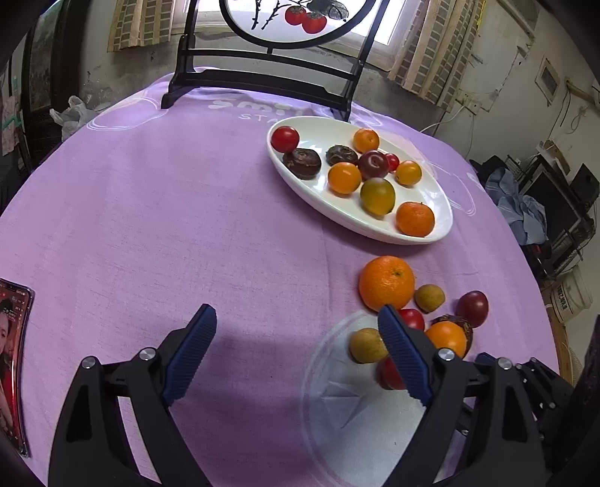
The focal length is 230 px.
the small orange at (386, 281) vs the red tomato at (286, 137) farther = red tomato
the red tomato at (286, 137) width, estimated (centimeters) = 3
